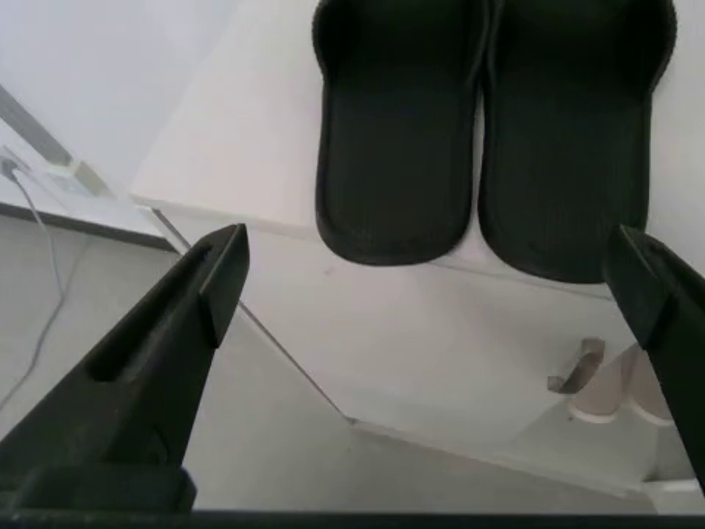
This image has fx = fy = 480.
Is the surface at <432, 444> at a shallower depth than the surface at <334, 307>?
No
Estimate depth: the surface at <663, 40>. No need to be exact. Reply in plain English.
Relative to the camera, the surface at <663, 40> sits at a depth of 248 mm.
Does the surface at <268, 71> appear closer to the camera than the surface at <586, 24> in this picture?
No
Straight-line distance, the surface at <348, 178> to the surface at <663, 40>? No need to be exact. Reply in plain English.
The distance of the surface at <348, 178> from the surface at <663, 40> is about 188 mm.
Does the surface at <46, 30> lie beyond 910 mm of the camera?
No
What's the camera depth reading for the surface at <348, 178>? No need to be exact. Reply in plain English.
The picture puts the surface at <348, 178> at a depth of 259 mm.
If you measured straight from the surface at <432, 444> to the surface at <46, 30> with a ruler, what would you get? No need to be exact. Reply in plain English.
Going straight from the surface at <432, 444> to the surface at <46, 30> covers 938 mm.
Q: distance between the surface at <268, 71> and the surface at <334, 307>? No need to be exact. Reply in plain English.
The direct distance between the surface at <268, 71> and the surface at <334, 307> works out to 171 mm.
